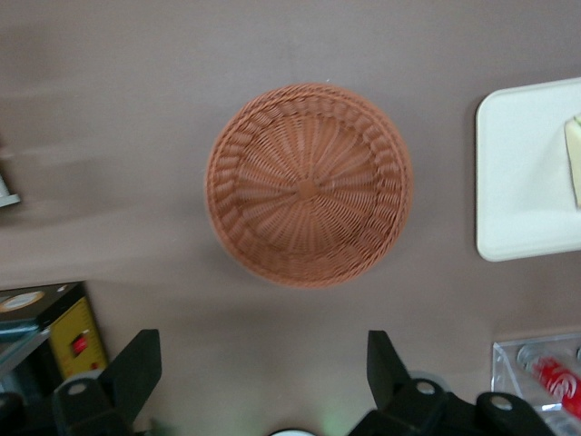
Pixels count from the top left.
(1) The tray located at (521, 182): less than 33 centimetres from camera? (yes/no)
Solution: no
(2) The basket located at (309, 187): less than 90 centimetres from camera? (yes/no)
Solution: yes
(3) The surface at (457, 41): less than 80 centimetres from camera? (yes/no)
Solution: yes
(4) The surface at (52, 154): less than 29 centimetres from camera? (yes/no)
Solution: no
(5) The surface at (331, 323): less than 30 centimetres from camera? (yes/no)
Solution: no
(6) The surface at (323, 89): less than 70 centimetres from camera? (yes/no)
Solution: yes
(7) Is the surface at (483, 290) in front of the surface at (500, 34), as seen from the camera? (yes/no)
Solution: no
